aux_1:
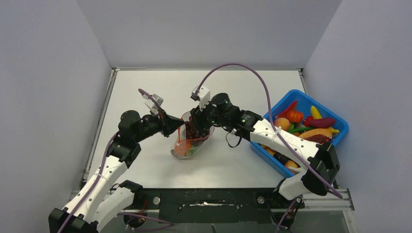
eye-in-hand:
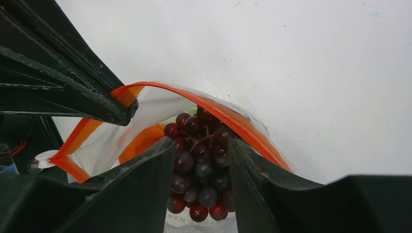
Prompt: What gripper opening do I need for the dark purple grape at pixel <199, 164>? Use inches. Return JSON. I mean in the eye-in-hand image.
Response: {"estimate_in": 0.7}

